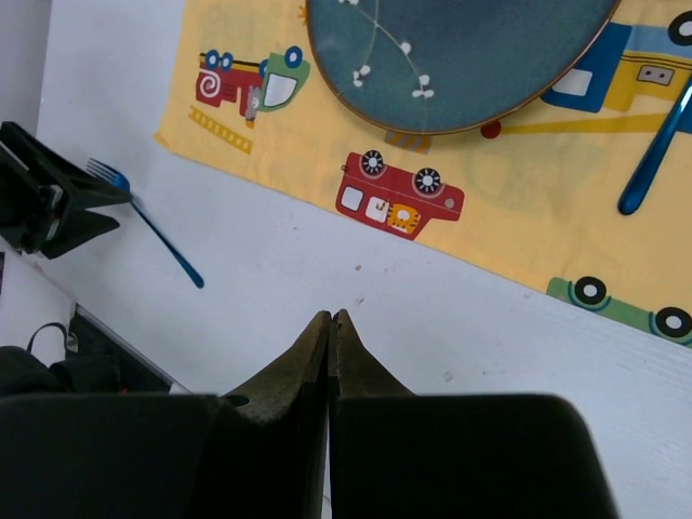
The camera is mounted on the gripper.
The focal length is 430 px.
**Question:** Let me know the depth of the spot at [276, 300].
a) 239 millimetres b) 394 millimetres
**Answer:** b

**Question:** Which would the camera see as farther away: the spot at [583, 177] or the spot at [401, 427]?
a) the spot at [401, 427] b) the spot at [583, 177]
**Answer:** b

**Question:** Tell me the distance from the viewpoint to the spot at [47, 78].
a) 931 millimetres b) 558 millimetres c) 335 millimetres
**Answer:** b

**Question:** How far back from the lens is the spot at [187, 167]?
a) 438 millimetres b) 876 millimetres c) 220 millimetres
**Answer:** a

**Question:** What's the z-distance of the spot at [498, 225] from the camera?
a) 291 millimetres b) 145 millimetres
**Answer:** a

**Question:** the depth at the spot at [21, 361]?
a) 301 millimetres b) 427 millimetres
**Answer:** b

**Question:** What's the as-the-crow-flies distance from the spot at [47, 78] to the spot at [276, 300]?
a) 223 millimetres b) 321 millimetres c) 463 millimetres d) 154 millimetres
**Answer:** c

